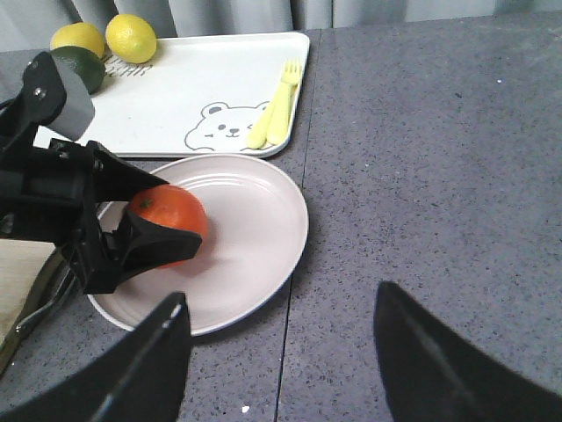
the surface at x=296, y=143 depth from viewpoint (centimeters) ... 47.9
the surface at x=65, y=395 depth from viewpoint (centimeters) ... 6.9
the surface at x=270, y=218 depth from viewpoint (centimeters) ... 40.2
